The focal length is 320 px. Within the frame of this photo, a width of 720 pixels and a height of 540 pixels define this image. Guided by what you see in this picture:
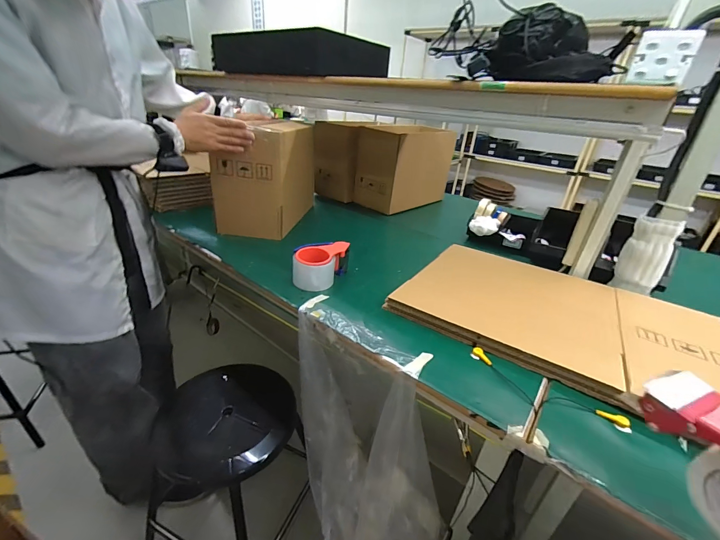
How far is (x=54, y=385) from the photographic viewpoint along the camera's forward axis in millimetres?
766

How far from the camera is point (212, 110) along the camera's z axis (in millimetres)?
1032

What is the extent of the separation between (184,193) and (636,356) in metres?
1.30

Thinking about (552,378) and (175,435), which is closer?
(552,378)

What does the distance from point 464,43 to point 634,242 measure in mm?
632

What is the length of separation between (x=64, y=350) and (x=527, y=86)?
1169 mm

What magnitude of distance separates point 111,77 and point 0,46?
0.20 metres

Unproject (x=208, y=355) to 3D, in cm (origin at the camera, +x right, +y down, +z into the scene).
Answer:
(-61.6, 34.6, 131.8)

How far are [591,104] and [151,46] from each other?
40.74 inches

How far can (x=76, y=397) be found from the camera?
0.80 m

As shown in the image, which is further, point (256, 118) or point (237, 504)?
point (256, 118)

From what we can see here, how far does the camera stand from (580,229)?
0.82 metres

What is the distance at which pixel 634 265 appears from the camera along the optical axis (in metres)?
0.78

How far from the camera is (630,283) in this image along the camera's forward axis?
0.80m

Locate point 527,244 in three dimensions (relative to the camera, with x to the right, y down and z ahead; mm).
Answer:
(526, -81, 1014)

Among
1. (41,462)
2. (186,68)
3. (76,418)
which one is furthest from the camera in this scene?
(186,68)

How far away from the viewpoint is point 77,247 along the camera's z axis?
0.64 metres

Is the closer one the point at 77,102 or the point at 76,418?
the point at 77,102

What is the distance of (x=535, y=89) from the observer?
68.4cm

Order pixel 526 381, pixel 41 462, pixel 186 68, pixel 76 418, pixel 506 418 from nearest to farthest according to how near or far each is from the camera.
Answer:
1. pixel 506 418
2. pixel 526 381
3. pixel 76 418
4. pixel 41 462
5. pixel 186 68

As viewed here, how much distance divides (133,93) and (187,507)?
1.16 meters

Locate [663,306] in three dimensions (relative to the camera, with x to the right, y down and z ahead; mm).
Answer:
(678, 83, 724)

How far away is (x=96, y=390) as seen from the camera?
0.80 metres
